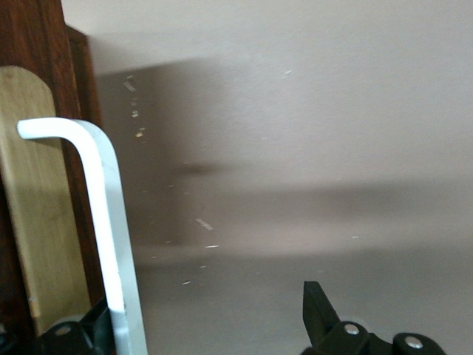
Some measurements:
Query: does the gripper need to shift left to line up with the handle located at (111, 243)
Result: Yes.
